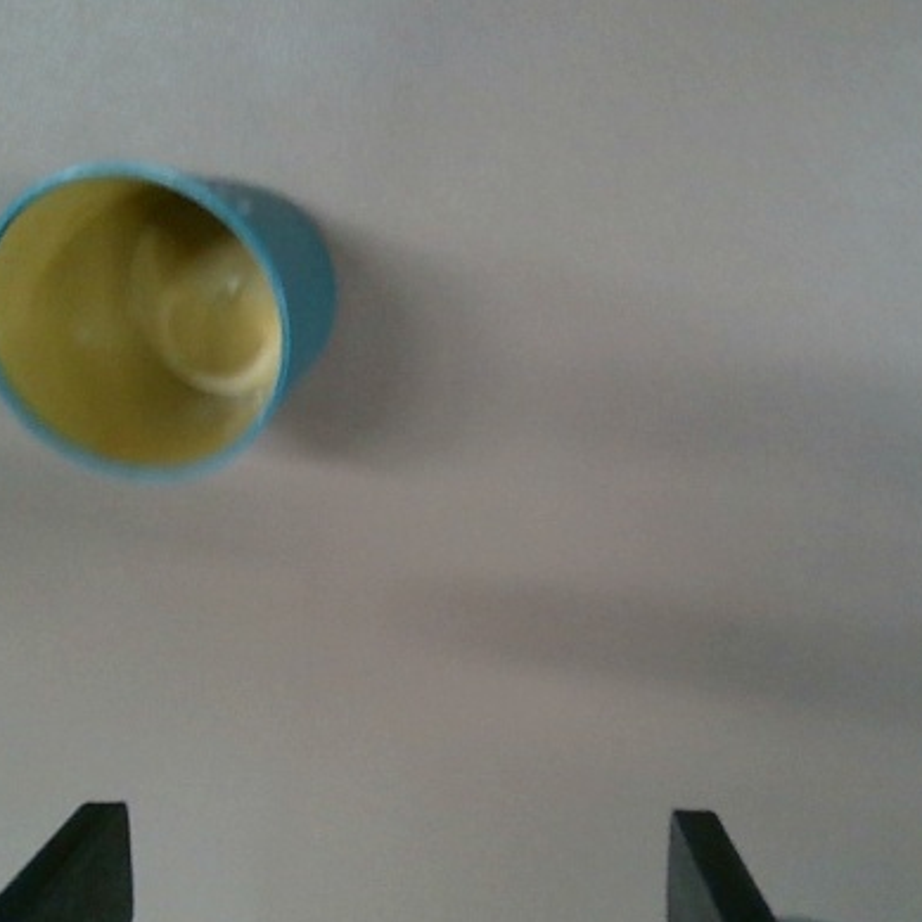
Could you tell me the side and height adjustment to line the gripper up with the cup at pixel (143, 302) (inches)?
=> 4.1 inches left and 4.3 inches up.
